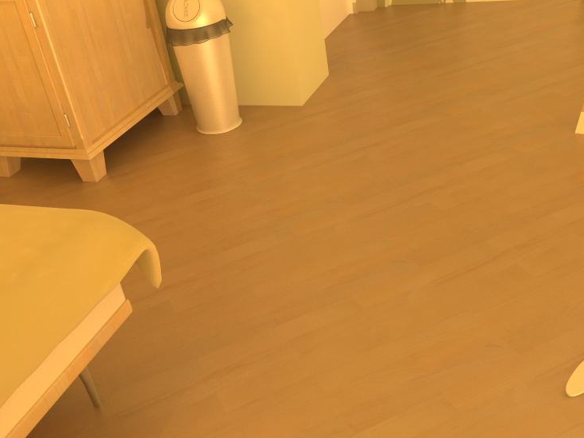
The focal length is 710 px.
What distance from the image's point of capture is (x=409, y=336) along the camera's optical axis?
158 centimetres

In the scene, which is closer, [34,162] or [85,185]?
[85,185]

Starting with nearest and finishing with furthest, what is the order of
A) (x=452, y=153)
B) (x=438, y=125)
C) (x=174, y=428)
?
(x=174, y=428)
(x=452, y=153)
(x=438, y=125)

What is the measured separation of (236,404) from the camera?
1490 millimetres

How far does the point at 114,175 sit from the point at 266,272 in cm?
92

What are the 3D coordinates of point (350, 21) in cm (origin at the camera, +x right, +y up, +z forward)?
(31, 106, 377)

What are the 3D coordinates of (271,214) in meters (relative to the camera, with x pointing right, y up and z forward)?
(-0.06, 0.01, 2.14)

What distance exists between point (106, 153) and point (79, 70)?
0.39 meters

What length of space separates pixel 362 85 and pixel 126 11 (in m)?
0.97

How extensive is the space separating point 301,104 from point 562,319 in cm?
156

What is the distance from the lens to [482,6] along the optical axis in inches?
144

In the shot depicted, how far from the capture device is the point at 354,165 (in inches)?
91.8

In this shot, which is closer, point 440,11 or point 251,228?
point 251,228

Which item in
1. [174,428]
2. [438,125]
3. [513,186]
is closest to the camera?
[174,428]

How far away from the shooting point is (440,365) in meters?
1.49

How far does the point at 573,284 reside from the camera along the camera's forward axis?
1.65m

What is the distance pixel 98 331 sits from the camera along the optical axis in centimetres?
143

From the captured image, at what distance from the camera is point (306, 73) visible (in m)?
2.86

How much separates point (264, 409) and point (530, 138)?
1.36m

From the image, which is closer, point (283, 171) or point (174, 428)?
point (174, 428)

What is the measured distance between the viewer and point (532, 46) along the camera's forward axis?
304 cm

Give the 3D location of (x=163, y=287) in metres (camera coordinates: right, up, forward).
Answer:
(-0.34, -0.18, 1.90)

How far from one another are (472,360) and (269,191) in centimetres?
98
